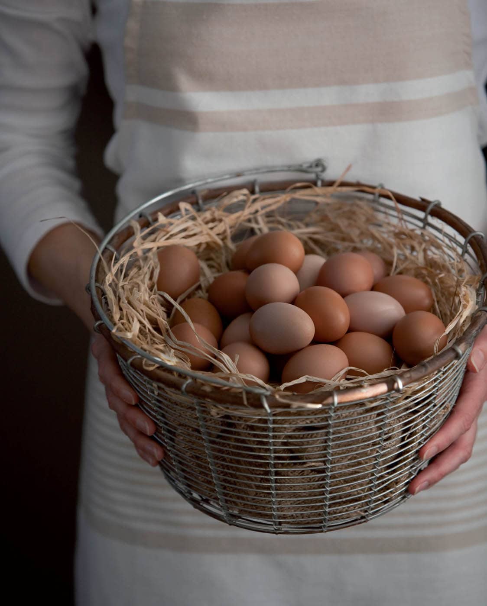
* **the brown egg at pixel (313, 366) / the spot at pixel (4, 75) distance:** 460 mm.
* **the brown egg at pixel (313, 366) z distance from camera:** 693 mm.
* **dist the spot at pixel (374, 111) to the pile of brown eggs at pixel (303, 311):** 217 mm.
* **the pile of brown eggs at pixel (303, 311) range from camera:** 733 mm.
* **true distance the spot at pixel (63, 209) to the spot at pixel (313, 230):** 257 mm.
